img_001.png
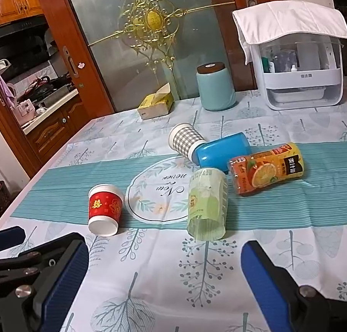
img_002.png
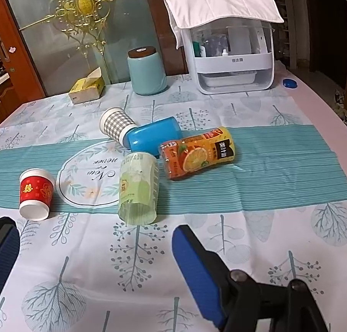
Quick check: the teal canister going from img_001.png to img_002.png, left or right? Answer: left
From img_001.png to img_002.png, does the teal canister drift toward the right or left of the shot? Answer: left
